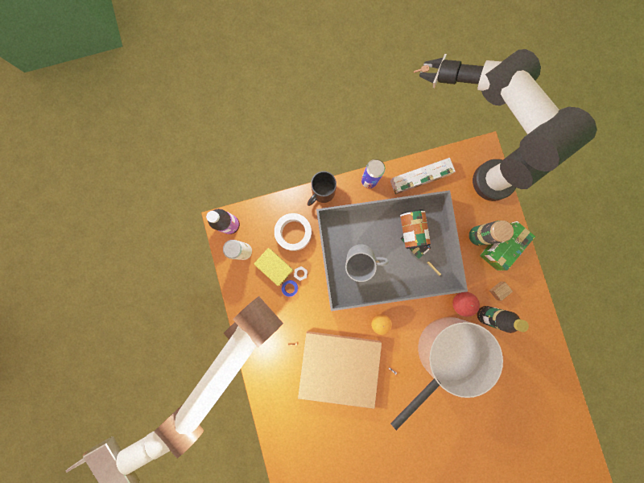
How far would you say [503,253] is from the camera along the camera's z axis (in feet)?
3.12

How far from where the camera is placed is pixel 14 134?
6.112 ft

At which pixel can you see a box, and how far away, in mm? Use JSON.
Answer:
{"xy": [340, 369], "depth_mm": 956}

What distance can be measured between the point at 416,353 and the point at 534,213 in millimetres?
1332

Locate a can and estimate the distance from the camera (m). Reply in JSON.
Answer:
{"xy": [237, 249], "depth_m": 0.879}

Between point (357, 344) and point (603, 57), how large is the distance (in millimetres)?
2281

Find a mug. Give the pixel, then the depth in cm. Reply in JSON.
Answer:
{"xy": [322, 187], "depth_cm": 102.4}

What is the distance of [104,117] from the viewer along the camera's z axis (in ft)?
6.13

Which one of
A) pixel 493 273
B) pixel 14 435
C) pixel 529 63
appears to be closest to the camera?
pixel 529 63

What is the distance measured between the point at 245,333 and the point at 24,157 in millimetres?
2052

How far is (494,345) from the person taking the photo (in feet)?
2.95

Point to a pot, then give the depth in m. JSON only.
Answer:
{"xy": [456, 361], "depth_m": 0.981}

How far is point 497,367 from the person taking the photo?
88.6 cm

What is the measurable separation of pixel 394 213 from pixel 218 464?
5.437 feet

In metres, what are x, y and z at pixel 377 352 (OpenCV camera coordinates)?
(0.167, 0.331, 0.960)

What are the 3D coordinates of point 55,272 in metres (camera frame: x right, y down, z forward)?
(-1.498, 0.174, 1.801)

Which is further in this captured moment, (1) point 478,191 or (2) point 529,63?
(1) point 478,191

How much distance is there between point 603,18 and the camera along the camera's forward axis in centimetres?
190.8

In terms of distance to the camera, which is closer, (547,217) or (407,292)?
(407,292)

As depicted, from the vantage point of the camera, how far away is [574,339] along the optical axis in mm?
1765

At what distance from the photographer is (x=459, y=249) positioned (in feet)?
3.07
